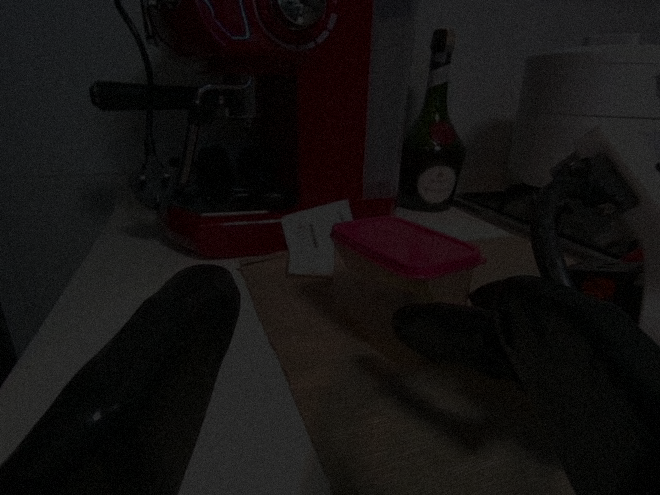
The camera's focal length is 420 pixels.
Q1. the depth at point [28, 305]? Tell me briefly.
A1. Around 57.8 centimetres.

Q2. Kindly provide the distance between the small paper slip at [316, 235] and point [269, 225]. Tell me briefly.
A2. About 4.7 centimetres, straight-line.

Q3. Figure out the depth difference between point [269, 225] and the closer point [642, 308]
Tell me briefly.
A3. Looks like 27.7 centimetres.

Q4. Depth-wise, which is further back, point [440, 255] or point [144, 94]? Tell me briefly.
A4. My answer is point [144, 94].

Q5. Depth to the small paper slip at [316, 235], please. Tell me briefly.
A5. Depth: 42.1 centimetres.

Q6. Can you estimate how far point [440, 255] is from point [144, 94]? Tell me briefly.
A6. They're about 34.4 centimetres apart.

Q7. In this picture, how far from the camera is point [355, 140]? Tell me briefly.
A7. Point [355, 140] sits about 41.7 centimetres away.

